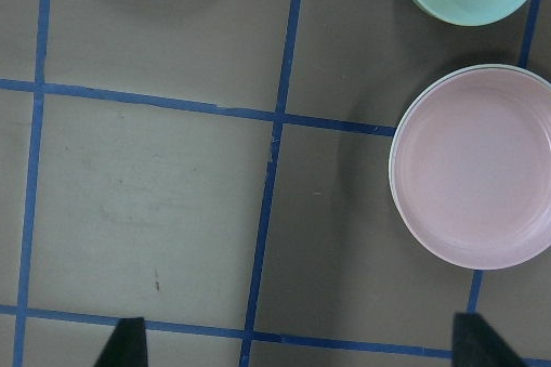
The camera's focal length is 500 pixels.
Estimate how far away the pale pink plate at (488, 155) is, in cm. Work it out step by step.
True size ≈ 20.8 cm
Edges: (444, 78), (533, 256)
Size in the image = √((533 − 444)² + (256 − 78)²) = 199 px
Depth = focal length × true size / size in the image = 500 × 20.8 / 199 = 52.3 cm
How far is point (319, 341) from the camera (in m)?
0.554
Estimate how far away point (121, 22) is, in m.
0.500
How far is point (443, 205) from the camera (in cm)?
53.0
